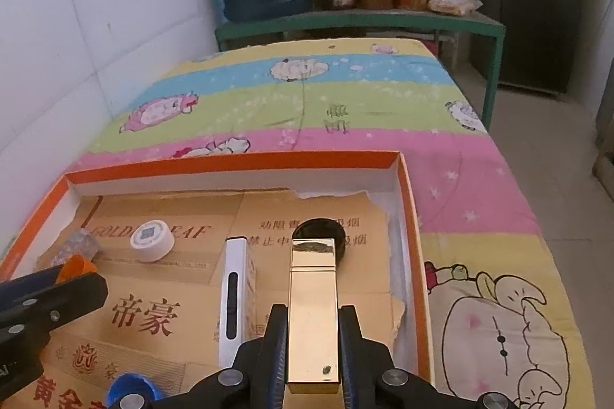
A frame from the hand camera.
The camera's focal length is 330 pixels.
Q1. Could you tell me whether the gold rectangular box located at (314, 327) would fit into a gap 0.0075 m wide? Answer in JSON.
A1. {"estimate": false}

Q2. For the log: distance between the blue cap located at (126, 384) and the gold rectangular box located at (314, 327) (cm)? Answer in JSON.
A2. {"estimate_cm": 10.4}

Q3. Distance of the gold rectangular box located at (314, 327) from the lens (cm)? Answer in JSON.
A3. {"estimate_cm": 11.1}

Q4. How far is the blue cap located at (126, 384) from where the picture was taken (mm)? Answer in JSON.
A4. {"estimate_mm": 128}

